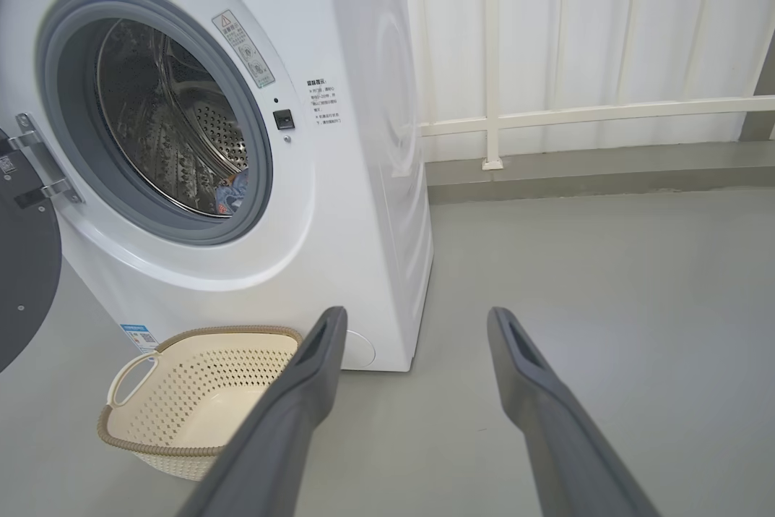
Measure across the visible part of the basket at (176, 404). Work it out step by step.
Physical size: about 22.3 cm
Opposite edges: (137, 456), (234, 327)
Size in the image = sqrt((234 - 137)^2 + (456 - 327)^2) = 161 px
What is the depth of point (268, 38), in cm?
35.3
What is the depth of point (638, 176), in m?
1.024
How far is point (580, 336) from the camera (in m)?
0.622
